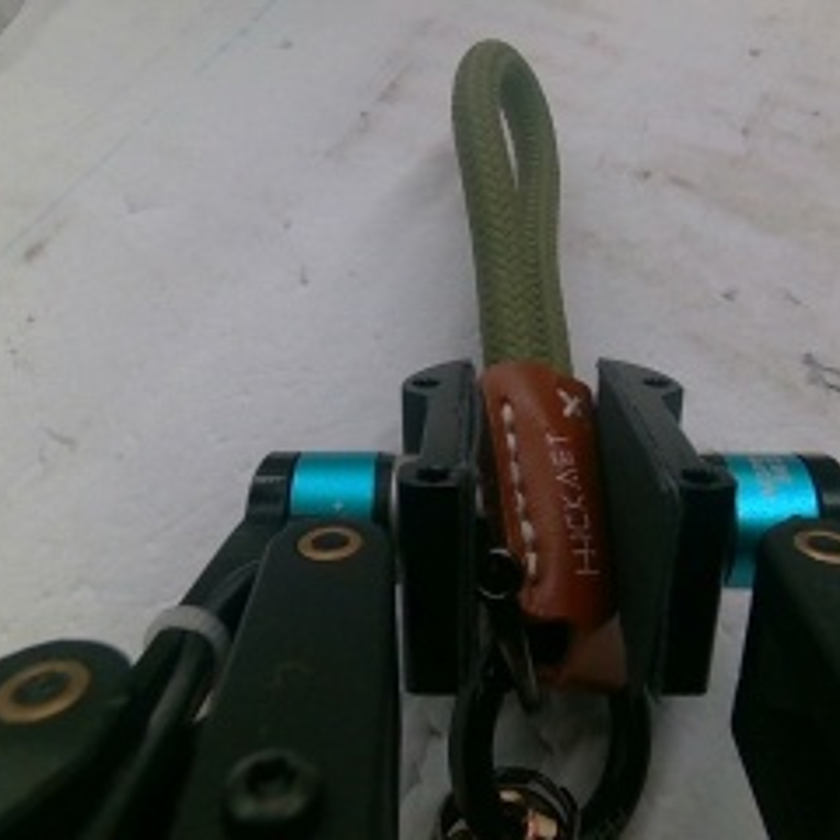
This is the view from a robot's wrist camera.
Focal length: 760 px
Give an estimate of the overall length of the tan leather tag. Use centimetres. No need to be exact. Reply in plain English.
=> Looks like 4 centimeters.
Please check if the tan leather tag's width goes beyond 2.4 centimeters. Answer yes or no.
=> no
Where along the depth axis is the tan leather tag, counting from the camera? Use centimetres. No need to be exact. Reply in plain English.
=> 9 centimeters, roughly.
